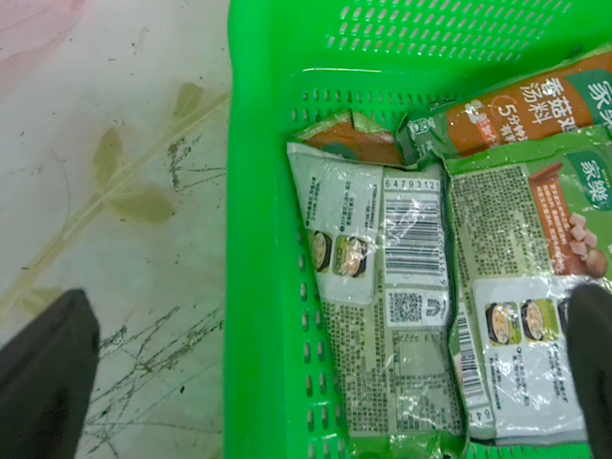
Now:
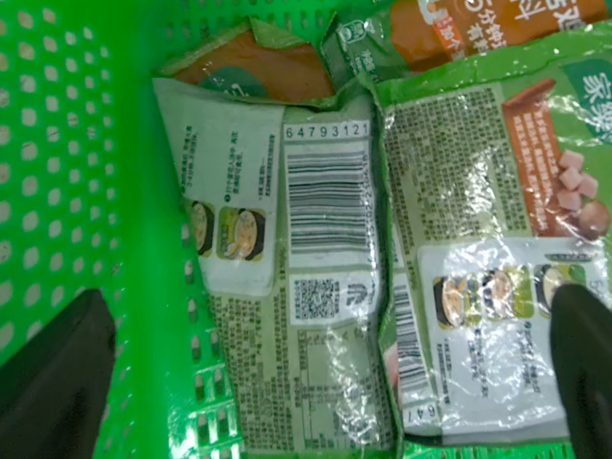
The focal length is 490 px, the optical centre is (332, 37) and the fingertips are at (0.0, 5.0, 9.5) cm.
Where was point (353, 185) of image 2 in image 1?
[430, 225]
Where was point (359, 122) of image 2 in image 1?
[433, 180]
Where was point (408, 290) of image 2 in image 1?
[466, 315]
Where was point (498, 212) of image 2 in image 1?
[529, 255]
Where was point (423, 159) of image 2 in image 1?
[474, 215]
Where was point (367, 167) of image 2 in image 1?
[439, 214]
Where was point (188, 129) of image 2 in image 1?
[313, 179]
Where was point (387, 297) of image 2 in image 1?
[453, 314]
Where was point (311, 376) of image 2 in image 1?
[402, 367]
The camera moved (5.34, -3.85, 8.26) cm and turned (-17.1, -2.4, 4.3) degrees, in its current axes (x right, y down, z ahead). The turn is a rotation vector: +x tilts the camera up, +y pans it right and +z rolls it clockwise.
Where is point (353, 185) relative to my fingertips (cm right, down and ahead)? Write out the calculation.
In image 1: (430, 225)
Lens distortion: small
Corrected for the turn = (430, 225) rotated by (17.1, 2.4, -4.3) degrees = (453, 63)
Parallax in y = 63 − 185 = -122 px
Pixels from centre = 63 − 37 = 26 px
Depth = (focal length × move down − pixels from centre × move ahead) / parallax = (490 × (-3.85) − 26 × 8.26) / (-122) = (-1886.5 − 214.76) / (-122) = -2101.26 / (-122) = 17.2 cm
Right of the camera ≈ 0.8 cm
Down from the camera ≈ 4.9 cm
Offset = (right, down, depth) − fingertips = (0.8, 4.9, 17.2) − (0.0, 5.0, 9.5) = (0.8, -0.1, 7.7) cm
Between the fingers? no
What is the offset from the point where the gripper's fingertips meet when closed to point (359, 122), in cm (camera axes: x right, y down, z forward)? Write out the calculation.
In image 1: (433, 180)
Lens distortion: small, but non-square pixels can throw off triangulation
Estimated depth ≈ 16.5 cm
Right of the camera ≈ 0.9 cm
Down from the camera ≈ 2.7 cm
Offset = (right, down, depth) − fingertips = (0.9, 2.7, 16.5) − (0.0, 5.0, 9.5) = (0.9, -2.3, 7.0) cm
Between the fingers? no
